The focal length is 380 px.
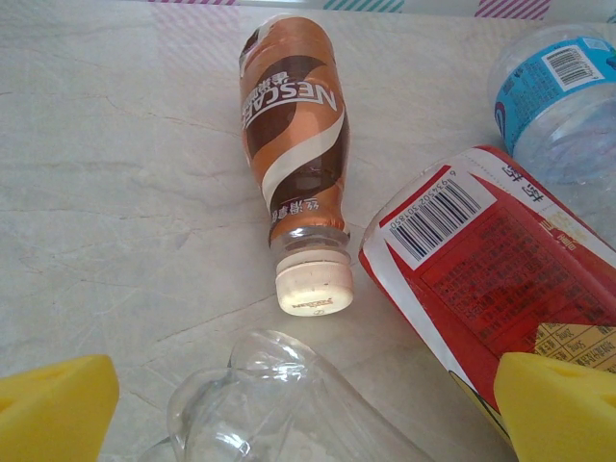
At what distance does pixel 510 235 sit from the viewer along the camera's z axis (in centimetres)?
11.7

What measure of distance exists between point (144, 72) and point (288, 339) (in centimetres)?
23.0

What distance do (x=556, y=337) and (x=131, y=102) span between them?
0.267 m

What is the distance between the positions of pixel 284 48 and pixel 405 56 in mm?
181

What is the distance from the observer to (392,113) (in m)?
0.275

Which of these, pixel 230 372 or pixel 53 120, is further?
pixel 53 120

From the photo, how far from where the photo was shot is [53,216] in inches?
7.47

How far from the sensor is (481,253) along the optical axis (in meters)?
0.119

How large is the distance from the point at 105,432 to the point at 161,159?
0.542 ft

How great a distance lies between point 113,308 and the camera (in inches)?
6.40

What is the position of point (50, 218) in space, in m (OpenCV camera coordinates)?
(-0.127, -0.007, 0.188)

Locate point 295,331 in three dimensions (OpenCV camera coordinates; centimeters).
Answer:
(-0.3, 4.3, 16.4)

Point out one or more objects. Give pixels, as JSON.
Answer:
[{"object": "clear crushed bottle", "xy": [255, 390]}]

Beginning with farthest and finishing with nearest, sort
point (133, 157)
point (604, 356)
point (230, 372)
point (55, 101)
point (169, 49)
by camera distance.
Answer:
point (169, 49) > point (55, 101) > point (133, 157) > point (230, 372) > point (604, 356)

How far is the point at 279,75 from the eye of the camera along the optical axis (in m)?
0.187

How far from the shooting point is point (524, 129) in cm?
21.6

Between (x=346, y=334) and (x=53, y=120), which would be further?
(x=53, y=120)

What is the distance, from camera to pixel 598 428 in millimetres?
63
